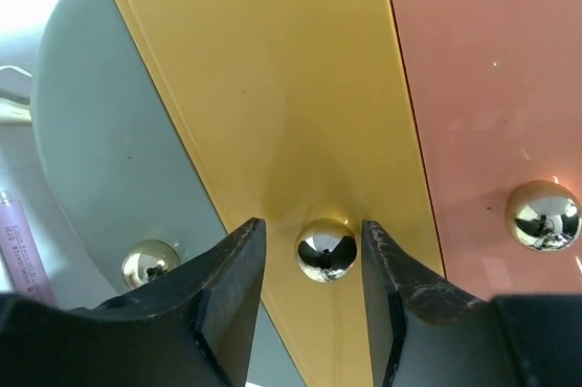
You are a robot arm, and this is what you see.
lateral correction for the purple pen seen at column 22, row 258	Left.
gap fingertips the small gold knob seen at column 542, row 211	0.076 meters.
the purple pen seen at column 22, row 258 depth estimate	0.177 meters.
